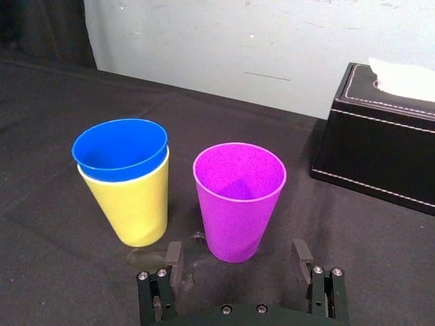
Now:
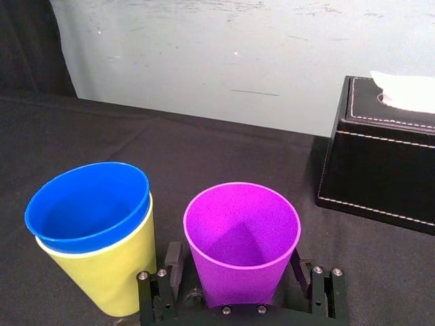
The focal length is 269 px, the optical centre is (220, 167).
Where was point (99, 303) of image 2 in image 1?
[121, 232]
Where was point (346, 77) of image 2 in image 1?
[350, 63]
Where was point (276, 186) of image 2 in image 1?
hidden
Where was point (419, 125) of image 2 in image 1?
[403, 108]
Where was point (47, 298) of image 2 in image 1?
[78, 229]
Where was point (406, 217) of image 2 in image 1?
[387, 191]
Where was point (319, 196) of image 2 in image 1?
[312, 168]
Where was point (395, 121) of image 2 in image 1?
[383, 103]
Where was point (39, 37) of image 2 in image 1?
[65, 10]
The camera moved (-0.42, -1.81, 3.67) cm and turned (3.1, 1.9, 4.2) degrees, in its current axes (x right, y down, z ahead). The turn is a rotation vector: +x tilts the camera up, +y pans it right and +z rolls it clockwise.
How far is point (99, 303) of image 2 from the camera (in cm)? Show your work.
In image 1: (121, 232)
Lens distortion: small
Corrected for the turn = (121, 232) rotated by (-3.1, -1.9, -4.2) degrees = (115, 256)
Disparity in y = 256 - 303 = -47 px
Pixels from centre = 256 - 167 = 89 px
Depth = (focal length × move down - pixels from centre × move ahead) / disparity = (269 × (-1.81) - 89 × 3.67) / (-47) = (-486.89 - 326.63) / (-47) = -813.52 / (-47) = 17.3 cm
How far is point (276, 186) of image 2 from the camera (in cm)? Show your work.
In image 1: hidden, so can't triangulate
Depth ≈ 29.5 cm
